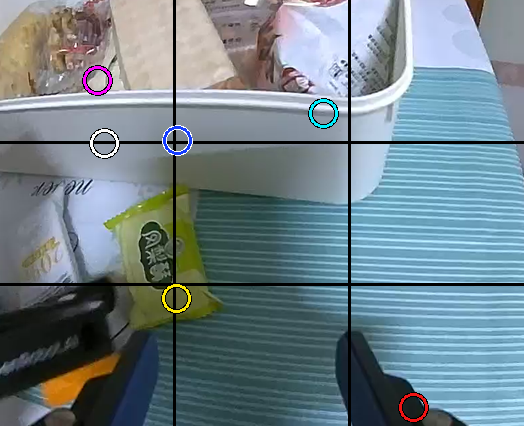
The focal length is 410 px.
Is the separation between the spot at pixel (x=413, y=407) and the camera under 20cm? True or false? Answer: True
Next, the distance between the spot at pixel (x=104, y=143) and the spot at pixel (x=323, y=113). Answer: Around 11.5cm
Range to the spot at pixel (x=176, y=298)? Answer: Around 18.4cm
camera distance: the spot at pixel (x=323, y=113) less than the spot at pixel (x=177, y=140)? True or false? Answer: True
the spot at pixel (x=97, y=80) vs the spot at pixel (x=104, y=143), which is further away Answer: The spot at pixel (x=97, y=80)
